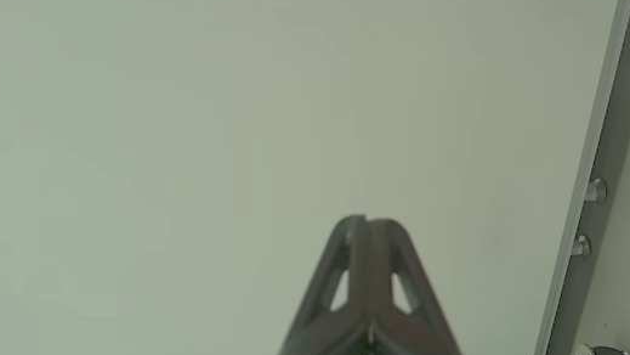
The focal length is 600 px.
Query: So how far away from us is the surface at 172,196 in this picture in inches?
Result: 30.7
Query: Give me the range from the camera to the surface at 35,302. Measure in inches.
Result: 32.3
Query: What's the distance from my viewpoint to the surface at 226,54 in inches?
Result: 28.1
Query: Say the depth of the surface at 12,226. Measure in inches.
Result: 30.3
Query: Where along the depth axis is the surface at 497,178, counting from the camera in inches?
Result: 32.4
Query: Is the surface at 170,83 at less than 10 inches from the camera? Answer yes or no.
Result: No.
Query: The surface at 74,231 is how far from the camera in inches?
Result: 30.8
